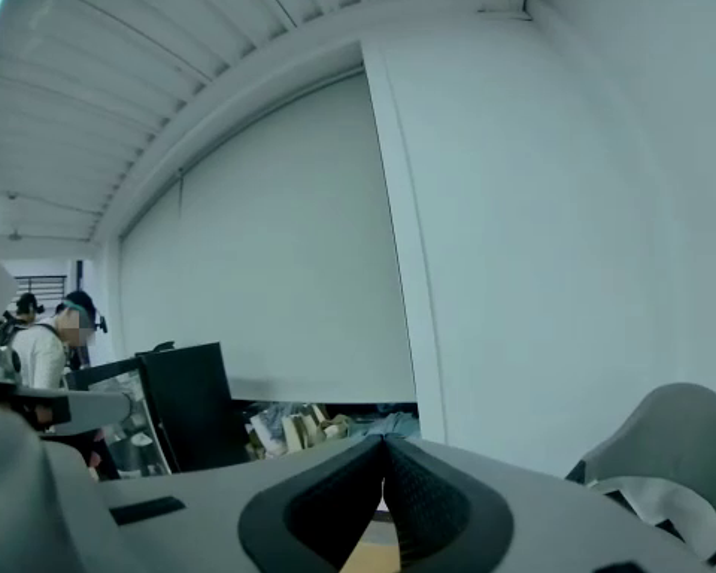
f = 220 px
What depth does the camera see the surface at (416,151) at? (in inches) 31.6 in.
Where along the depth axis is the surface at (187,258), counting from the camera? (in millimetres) 1636 mm.
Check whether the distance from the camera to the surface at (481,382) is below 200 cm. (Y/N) Y.
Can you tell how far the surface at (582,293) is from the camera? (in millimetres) 559 mm.
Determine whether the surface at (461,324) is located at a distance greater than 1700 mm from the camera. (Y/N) N.
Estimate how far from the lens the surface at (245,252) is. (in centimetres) 136.4 cm.
